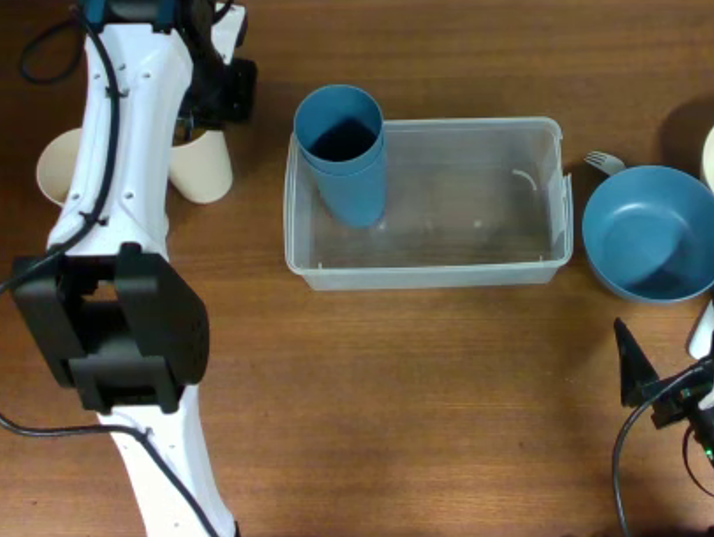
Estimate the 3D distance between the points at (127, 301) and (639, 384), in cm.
42.3
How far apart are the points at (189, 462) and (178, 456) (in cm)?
1.7
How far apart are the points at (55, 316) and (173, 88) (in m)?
0.18
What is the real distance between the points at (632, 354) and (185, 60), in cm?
44.7
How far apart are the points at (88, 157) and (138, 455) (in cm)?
22.1
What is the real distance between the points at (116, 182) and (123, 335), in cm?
10.3
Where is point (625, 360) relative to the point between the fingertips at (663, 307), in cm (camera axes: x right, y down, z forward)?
-4.1, 4.7, -1.8
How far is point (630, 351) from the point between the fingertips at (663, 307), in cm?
7.2
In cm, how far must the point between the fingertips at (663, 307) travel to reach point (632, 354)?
7.5
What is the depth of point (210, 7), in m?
0.64
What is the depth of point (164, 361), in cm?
53.7
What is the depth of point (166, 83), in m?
0.57
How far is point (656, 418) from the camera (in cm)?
72.6
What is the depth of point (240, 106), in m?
0.76
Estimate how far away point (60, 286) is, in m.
0.53
